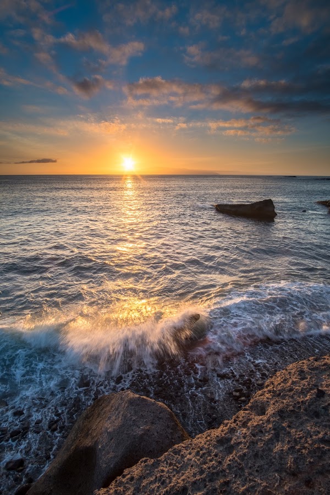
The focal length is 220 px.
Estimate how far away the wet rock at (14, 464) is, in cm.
391.5
